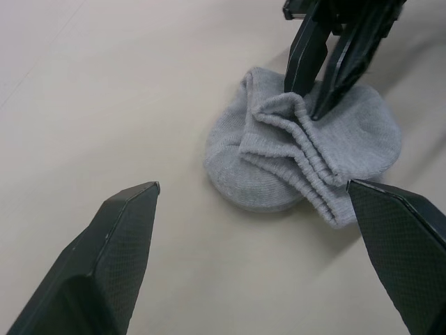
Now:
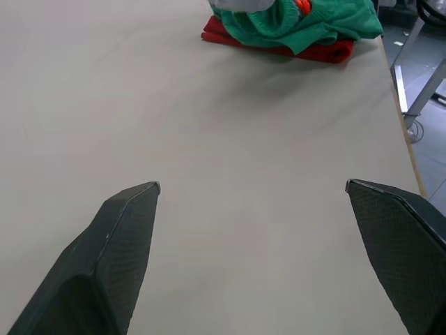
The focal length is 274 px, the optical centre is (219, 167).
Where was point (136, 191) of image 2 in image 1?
on the gripper
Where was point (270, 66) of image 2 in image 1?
out of view
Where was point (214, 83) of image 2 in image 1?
out of view
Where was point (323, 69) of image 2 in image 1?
out of view
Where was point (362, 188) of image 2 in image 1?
on the gripper
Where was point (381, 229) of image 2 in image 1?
on the gripper
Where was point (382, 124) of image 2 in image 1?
out of view
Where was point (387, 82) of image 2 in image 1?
out of view
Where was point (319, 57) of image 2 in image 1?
out of view
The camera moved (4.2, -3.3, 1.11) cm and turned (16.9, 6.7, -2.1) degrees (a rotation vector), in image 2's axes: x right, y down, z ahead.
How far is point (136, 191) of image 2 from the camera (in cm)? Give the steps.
Same point in image 1: it moves with the camera, so can't triangulate
Depth by eye ≈ 8.3 cm
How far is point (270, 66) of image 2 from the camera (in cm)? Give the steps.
Same point in image 1: out of view, so can't triangulate
Depth by eye ≈ 37.3 cm
